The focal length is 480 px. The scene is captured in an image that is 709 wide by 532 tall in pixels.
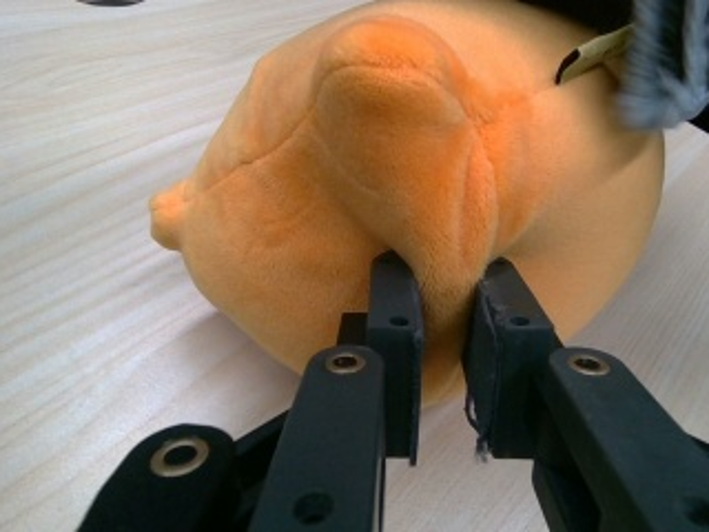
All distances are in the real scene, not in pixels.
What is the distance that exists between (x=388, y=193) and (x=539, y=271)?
0.147 feet

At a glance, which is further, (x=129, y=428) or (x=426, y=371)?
(x=129, y=428)

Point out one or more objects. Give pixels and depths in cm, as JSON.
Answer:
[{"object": "plush", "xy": [404, 189], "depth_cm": 8.8}]

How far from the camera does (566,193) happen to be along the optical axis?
0.321 ft

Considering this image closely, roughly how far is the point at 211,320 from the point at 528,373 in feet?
0.416

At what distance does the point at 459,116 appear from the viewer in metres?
0.085

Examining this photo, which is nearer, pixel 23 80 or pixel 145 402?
pixel 145 402

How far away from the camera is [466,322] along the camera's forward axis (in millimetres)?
96

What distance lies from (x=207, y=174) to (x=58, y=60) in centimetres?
19.3

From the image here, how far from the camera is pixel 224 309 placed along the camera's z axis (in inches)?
5.16

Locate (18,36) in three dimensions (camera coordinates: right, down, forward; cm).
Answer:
(-17.7, -12.2, 27.0)

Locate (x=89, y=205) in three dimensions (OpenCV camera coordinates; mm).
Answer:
(-105, -24, 202)

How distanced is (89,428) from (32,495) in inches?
0.78

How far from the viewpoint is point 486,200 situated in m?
0.089

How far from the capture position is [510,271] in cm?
9.5

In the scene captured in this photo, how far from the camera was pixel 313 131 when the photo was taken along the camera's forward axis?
94 mm

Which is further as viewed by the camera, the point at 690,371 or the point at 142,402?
the point at 690,371

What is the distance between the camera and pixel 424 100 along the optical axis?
82 mm
